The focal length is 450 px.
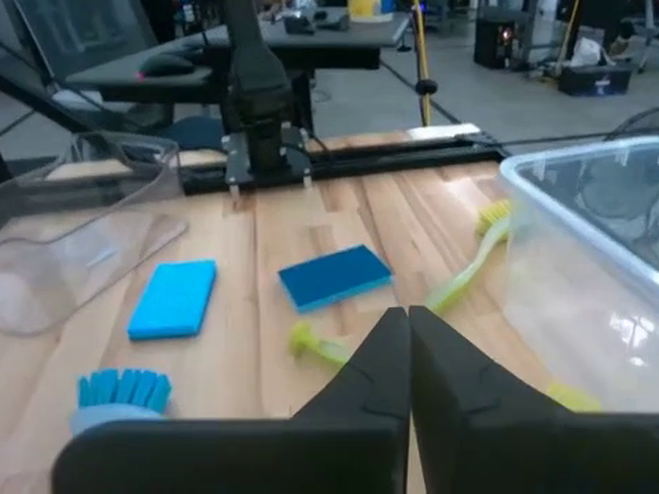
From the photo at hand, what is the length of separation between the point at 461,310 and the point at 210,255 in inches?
11.59

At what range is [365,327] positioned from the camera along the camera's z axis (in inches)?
16.36

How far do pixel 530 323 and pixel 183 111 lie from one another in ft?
6.017

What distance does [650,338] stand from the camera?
0.241 metres

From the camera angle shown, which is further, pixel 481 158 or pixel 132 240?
pixel 481 158

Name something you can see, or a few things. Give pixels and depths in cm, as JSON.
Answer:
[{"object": "yellow-green brush", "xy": [470, 269], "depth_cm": 44.8}]

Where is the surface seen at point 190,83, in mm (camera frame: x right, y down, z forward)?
(-307, -364, 1013)

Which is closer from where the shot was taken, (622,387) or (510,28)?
(622,387)

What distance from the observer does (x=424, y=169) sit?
0.699 metres

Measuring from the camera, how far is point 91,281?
0.500 m

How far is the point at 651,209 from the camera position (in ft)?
1.300

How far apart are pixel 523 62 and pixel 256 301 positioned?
501.4 cm

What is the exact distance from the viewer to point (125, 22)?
5.942 feet

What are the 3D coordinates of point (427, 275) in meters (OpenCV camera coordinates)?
(0.106, 0.030, 0.472)

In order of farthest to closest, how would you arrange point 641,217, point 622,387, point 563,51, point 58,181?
point 563,51, point 58,181, point 641,217, point 622,387

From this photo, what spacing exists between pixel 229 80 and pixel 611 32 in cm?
499.7

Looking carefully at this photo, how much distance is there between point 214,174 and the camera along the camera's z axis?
2.244 ft

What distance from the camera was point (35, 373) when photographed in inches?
15.73
